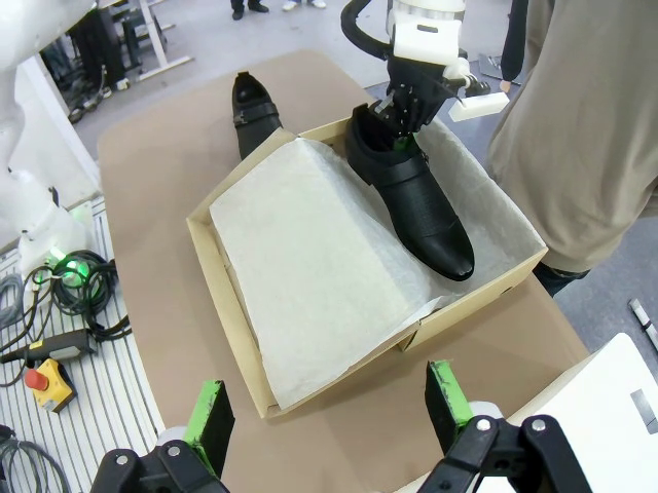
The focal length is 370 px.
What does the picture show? A robot gripper holds a black shoe over an open, paper-lined cardboard box on a brown table, with another black shoe beside the box and a person standing nearby.
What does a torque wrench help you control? How tightly a fastener is turned
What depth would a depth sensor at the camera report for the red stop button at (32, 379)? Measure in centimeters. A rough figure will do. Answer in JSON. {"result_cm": 49}
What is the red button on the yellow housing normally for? Stopping a machine in an emergency
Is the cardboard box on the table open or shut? Open
